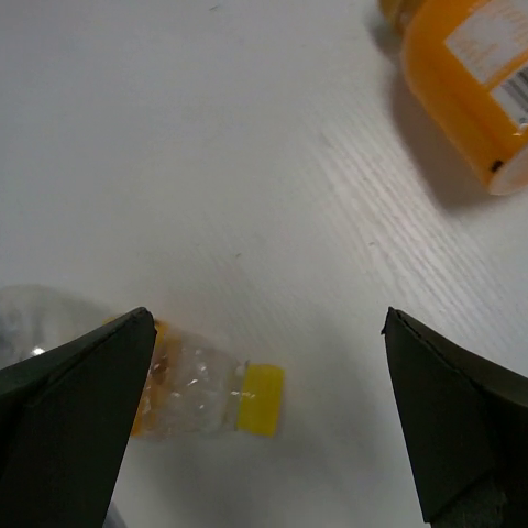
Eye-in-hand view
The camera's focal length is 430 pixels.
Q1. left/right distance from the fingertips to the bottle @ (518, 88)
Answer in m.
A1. Right by 0.091 meters.

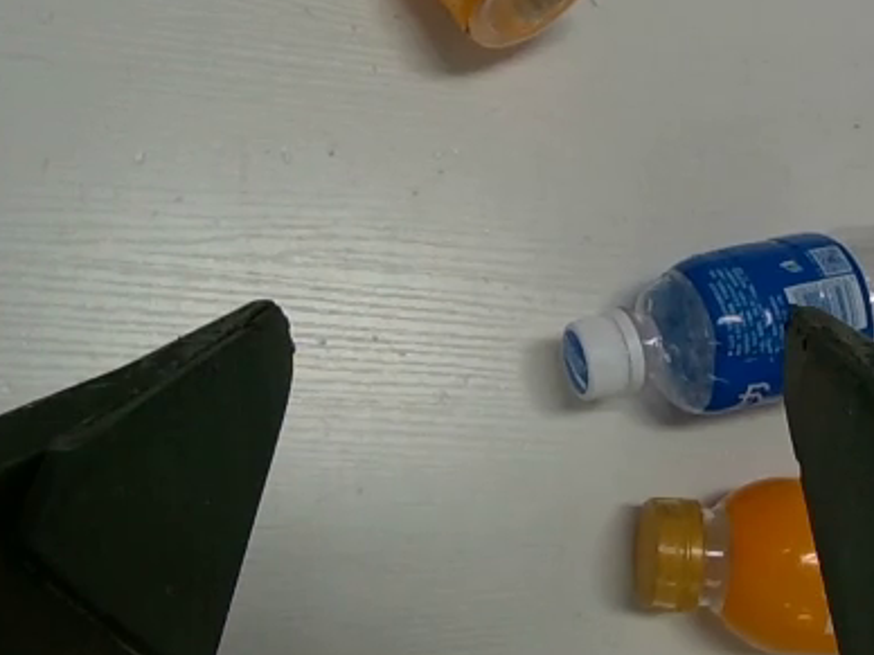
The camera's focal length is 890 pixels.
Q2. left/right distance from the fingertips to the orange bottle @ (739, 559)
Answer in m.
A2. Right by 0.067 meters.

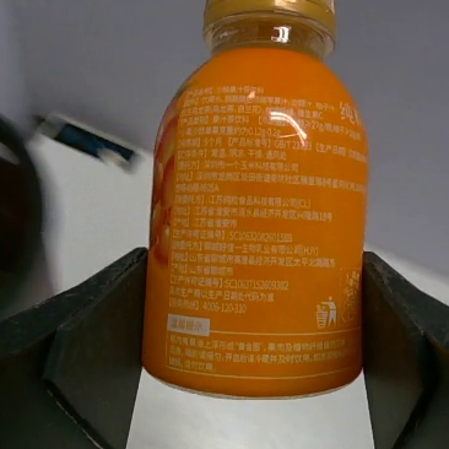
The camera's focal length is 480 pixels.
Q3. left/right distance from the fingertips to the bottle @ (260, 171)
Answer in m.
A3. Right by 0.003 meters.

